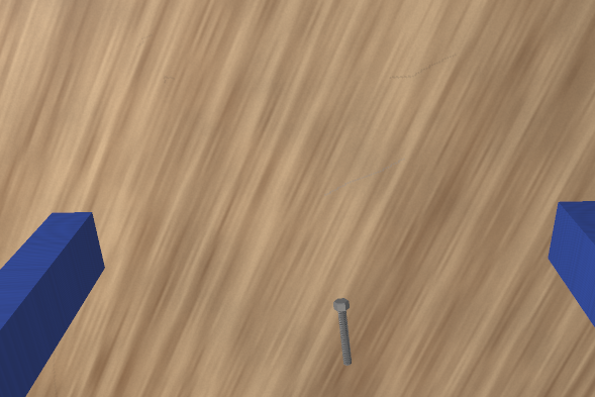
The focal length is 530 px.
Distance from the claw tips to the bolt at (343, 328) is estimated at 5.0 inches.
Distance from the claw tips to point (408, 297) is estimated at 5.0 inches.
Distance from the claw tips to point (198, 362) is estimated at 6.1 inches.
